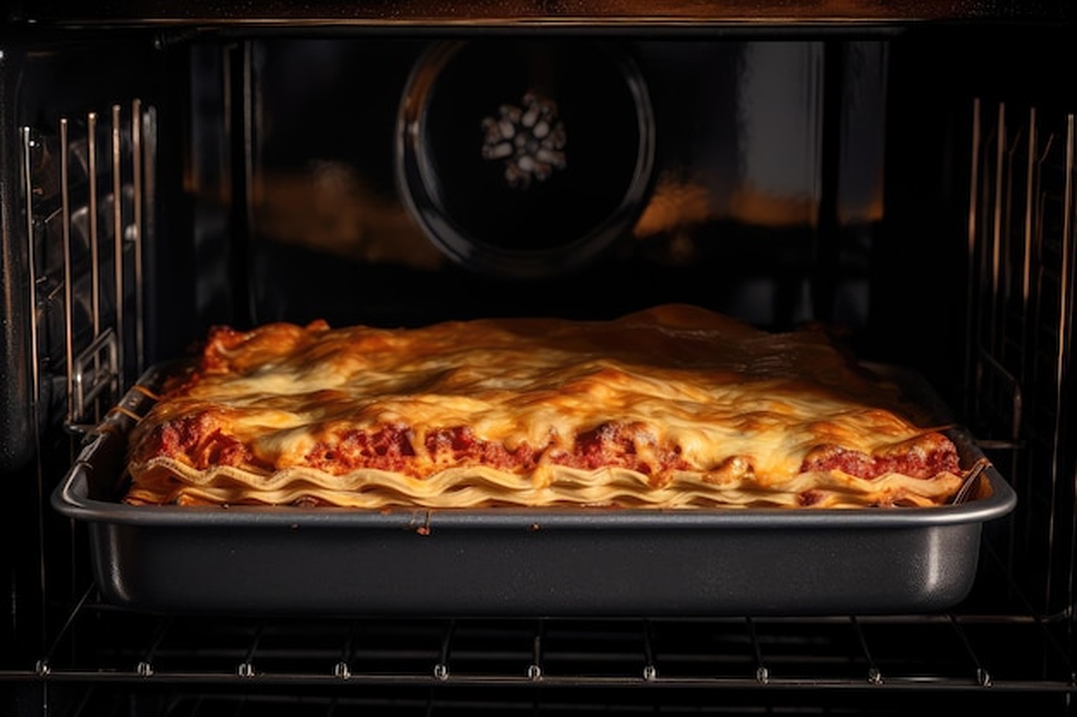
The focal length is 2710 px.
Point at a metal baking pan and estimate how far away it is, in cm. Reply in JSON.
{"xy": [520, 554], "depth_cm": 101.1}
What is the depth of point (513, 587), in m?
1.015
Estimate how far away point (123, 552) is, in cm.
101.3
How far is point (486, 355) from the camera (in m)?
1.149
